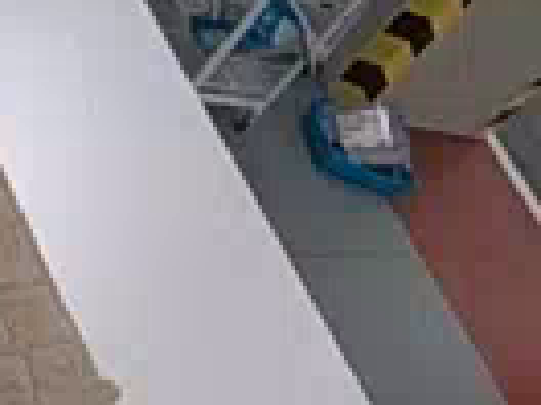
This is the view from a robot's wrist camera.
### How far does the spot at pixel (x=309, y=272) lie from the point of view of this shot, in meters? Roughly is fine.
2.02 meters, roughly.

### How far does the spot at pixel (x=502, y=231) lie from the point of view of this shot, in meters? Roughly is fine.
2.84 meters, roughly.

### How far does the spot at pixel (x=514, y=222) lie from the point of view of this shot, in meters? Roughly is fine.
2.92 meters, roughly.

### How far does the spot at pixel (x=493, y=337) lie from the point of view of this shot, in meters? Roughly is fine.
2.35 meters, roughly.

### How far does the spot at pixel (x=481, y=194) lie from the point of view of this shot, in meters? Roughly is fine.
2.91 meters, roughly.

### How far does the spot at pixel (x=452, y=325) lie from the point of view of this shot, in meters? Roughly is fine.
2.26 meters, roughly.

